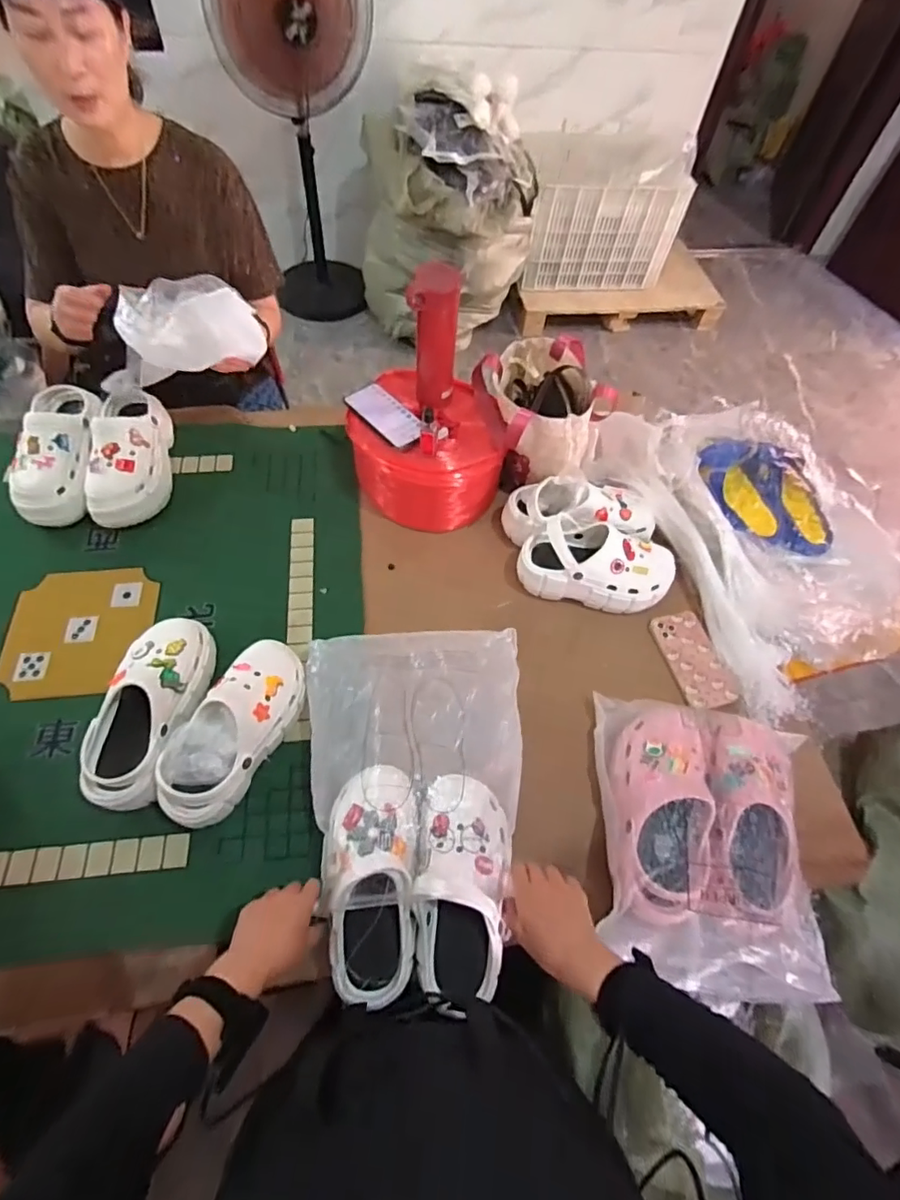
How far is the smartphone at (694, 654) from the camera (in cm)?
87.2
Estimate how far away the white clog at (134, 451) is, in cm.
95.8
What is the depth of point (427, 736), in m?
0.655
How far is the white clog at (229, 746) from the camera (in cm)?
72.9
